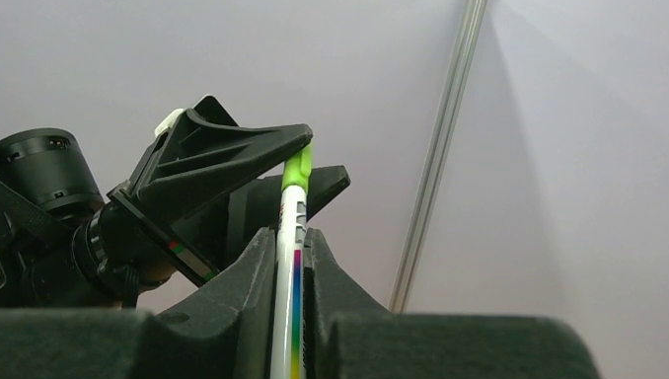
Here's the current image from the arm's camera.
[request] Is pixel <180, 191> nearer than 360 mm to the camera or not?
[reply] Yes
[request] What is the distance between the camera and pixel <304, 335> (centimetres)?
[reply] 11
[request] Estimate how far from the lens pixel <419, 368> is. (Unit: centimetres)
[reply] 3
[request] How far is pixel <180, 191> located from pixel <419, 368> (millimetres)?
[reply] 175
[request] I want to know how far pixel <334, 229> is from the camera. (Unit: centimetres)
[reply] 87
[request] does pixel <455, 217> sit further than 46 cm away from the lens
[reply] Yes
